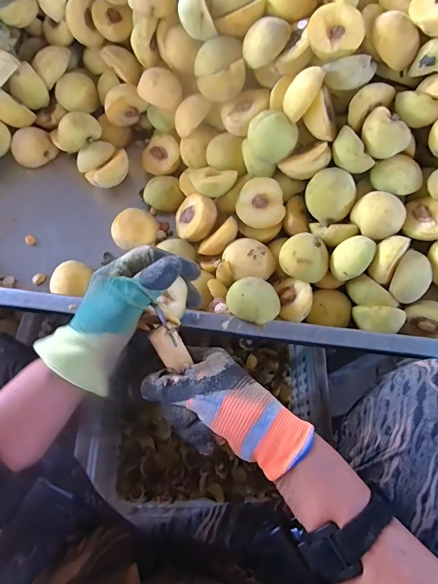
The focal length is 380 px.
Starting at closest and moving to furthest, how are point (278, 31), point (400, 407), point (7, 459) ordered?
point (7, 459)
point (400, 407)
point (278, 31)

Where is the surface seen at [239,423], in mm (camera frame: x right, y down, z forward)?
(16, 102, 297)

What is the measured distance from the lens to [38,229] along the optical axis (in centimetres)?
52.8

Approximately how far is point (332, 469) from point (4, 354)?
1.066 ft

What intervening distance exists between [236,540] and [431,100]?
511mm

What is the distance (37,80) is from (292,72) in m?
0.36

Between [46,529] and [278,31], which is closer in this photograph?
[46,529]

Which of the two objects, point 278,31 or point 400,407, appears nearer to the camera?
point 400,407

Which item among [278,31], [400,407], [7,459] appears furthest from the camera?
[278,31]

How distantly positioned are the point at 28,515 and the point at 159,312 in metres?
0.18

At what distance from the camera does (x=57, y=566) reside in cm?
34.7

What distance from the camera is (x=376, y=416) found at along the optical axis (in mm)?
355

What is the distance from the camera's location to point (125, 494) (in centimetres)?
67.1

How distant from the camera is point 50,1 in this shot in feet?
1.69

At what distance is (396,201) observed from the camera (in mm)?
434

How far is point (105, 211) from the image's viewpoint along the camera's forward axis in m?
0.55

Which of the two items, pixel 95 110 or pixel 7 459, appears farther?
pixel 95 110

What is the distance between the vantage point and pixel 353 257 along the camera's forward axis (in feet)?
1.42

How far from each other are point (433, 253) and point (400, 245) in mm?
44

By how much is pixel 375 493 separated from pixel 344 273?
228mm

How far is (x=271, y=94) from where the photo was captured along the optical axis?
47.7cm

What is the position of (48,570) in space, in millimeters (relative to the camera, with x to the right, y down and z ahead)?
(-154, 252, 345)

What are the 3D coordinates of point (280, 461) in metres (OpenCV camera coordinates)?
(0.047, 0.131, 0.294)
